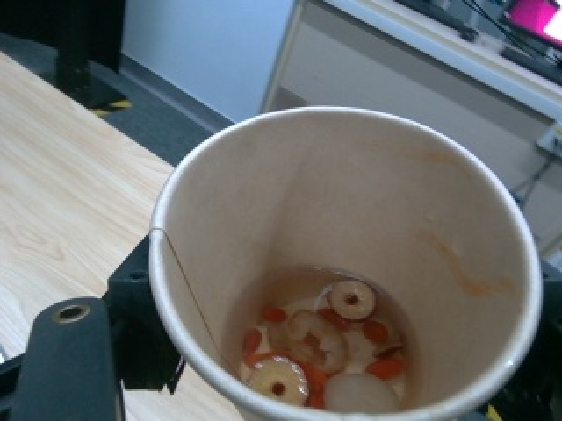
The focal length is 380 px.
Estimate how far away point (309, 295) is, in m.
0.142
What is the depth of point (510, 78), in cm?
111.9
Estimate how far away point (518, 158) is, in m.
1.224
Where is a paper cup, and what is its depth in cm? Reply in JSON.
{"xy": [346, 264], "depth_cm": 14.2}
